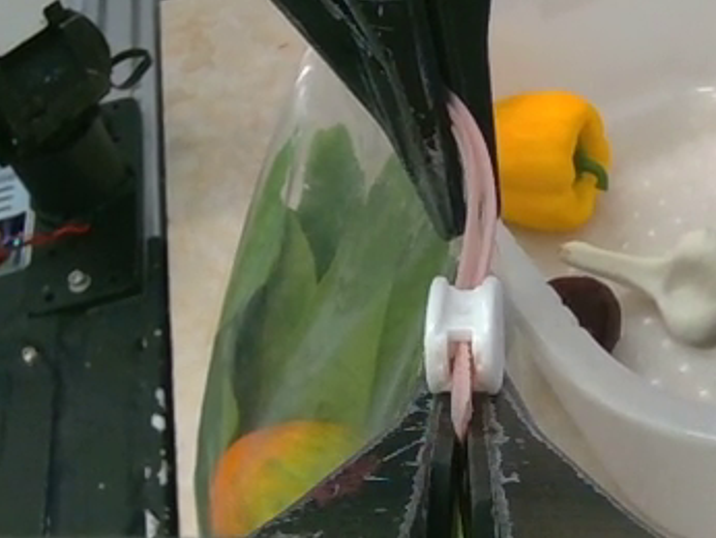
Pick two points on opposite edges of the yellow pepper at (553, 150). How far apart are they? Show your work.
Physical span ≈ 7.9 cm
Edge pixels: (549, 91), (559, 229)
Apparent span = √((559 - 549)² + (229 - 91)²) = 138 px
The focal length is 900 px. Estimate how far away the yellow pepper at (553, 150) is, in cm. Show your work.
Depth = focal length × physical span / apparent span = 900 × 7.9 / 138 = 51.5 cm
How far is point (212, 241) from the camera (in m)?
0.576
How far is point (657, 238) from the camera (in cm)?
52.7
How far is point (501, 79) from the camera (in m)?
0.548
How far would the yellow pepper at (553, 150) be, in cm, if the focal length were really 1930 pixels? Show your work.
Depth = focal length × physical span / apparent span = 1930 × 7.9 / 138 = 110.5 cm
